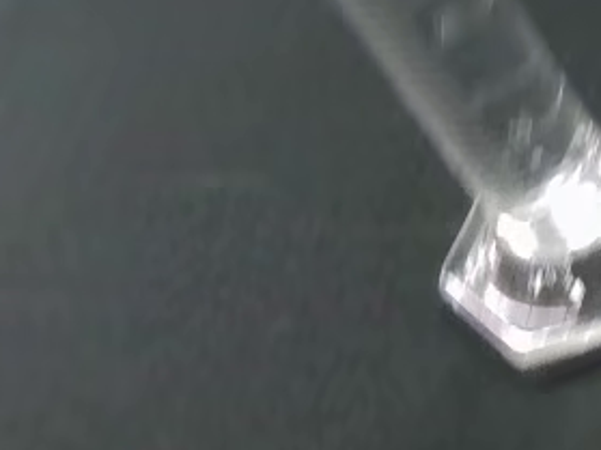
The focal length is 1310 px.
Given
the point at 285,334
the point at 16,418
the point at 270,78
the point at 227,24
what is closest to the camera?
the point at 285,334

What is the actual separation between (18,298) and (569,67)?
0.170m

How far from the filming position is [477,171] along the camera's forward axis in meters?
0.250

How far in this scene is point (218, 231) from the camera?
34.7 centimetres

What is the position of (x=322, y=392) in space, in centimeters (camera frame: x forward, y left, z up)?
(28.6, -0.5, -3.6)

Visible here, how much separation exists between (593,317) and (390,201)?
7.5 centimetres

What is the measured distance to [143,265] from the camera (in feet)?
1.166

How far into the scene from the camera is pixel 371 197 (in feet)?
1.056

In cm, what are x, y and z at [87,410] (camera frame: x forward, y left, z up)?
(32.7, 5.3, -4.6)

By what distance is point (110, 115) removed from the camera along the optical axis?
1.384 feet

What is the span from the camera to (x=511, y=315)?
0.870 feet

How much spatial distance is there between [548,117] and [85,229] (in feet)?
0.589

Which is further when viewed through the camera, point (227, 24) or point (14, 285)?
point (227, 24)

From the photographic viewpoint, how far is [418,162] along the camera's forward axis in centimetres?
32.1

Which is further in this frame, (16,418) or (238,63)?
(238,63)

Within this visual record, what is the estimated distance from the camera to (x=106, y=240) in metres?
0.374

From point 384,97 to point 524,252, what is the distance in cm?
9.4

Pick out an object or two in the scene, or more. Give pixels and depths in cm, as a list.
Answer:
- cylinder (449, 26): 22.5 cm
